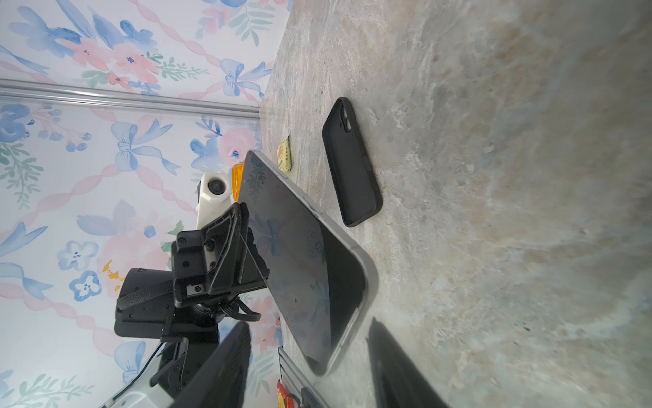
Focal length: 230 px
Distance of the black phone case at x=351, y=166 from the lens? No need to be exact.

30 centimeters

between the surface at x=472, y=222 and the surface at x=247, y=143 which is further from camera

the surface at x=247, y=143

Is the surface at x=64, y=160 further away from the camera than the surface at x=200, y=257? (yes/no)

yes

Which one is more in the foreground, the surface at x=439, y=122 or the surface at x=285, y=140?

the surface at x=439, y=122

Any idea how far the black phone case at x=351, y=166 is from the surface at x=285, y=140? No need to be exact.

26 centimeters

Looking at this photo, what's the depth of the surface at x=251, y=84? No need to be exact.

69 centimeters

